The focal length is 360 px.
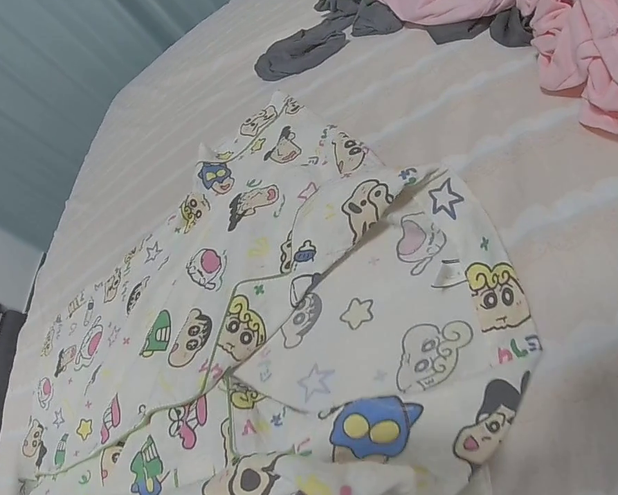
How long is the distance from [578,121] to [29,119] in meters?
2.125

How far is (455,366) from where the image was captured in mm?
166

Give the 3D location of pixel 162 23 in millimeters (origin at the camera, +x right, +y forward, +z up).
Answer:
(-610, 1343, 947)

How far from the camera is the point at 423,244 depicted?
0.741 feet

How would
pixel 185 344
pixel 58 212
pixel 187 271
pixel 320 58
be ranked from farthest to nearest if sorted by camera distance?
pixel 58 212
pixel 320 58
pixel 187 271
pixel 185 344

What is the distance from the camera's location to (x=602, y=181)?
0.602ft

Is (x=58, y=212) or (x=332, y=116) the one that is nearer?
(x=332, y=116)

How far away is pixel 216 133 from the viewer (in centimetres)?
50.0

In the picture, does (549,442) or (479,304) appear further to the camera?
(479,304)

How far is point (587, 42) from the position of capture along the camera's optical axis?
190 mm

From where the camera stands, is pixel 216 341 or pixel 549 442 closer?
pixel 549 442

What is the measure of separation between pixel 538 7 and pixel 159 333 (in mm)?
438

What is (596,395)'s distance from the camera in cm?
13.1

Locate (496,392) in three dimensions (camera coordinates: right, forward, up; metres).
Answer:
(0.087, 0.144, -0.065)

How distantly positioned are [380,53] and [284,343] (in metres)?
0.346

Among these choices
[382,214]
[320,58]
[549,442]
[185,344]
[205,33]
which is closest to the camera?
[549,442]

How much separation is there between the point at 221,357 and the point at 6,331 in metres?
2.172

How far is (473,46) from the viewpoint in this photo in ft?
1.037

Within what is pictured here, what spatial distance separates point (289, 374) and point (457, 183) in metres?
0.163

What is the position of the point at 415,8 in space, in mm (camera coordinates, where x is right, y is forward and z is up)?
(115, 360, 272)

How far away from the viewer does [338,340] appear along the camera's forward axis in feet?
0.720

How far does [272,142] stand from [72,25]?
155.2 centimetres

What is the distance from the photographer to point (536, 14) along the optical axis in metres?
0.242
